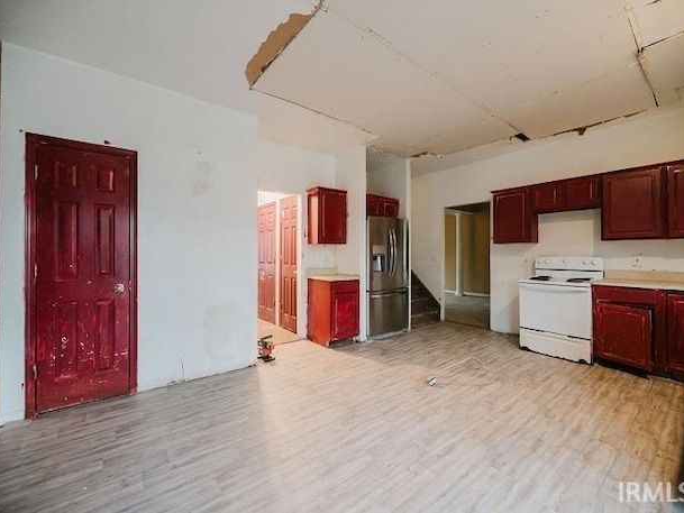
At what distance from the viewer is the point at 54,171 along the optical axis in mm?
2520

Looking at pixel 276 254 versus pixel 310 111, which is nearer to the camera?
pixel 310 111

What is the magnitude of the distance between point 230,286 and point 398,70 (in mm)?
2833

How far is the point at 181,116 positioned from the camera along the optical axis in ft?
10.3

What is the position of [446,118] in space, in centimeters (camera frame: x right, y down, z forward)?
(132, -175, 382)

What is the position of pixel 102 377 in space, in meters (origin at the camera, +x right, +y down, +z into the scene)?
(-2.19, 1.11, 2.72)

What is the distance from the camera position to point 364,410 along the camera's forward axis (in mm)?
2557

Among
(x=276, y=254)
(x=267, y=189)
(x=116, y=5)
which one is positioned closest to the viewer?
(x=116, y=5)

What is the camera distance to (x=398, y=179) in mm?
5534

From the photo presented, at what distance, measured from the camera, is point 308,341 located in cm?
465

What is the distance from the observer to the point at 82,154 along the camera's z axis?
2.64 metres

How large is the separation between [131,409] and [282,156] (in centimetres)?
363

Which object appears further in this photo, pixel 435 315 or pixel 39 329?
pixel 435 315

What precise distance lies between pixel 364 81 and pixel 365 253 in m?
2.43

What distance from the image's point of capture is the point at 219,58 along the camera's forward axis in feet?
8.52

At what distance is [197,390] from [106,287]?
1285 mm

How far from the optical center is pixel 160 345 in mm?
2997

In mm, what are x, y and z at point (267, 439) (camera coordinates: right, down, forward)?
(-533, 1315, 2151)

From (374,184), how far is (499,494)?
5107 mm

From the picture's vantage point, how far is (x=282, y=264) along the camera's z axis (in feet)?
17.4

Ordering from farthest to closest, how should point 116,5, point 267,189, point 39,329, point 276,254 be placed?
point 276,254 → point 267,189 → point 39,329 → point 116,5

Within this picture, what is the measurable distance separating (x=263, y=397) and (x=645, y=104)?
17.0ft

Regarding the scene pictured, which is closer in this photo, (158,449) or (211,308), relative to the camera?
(158,449)
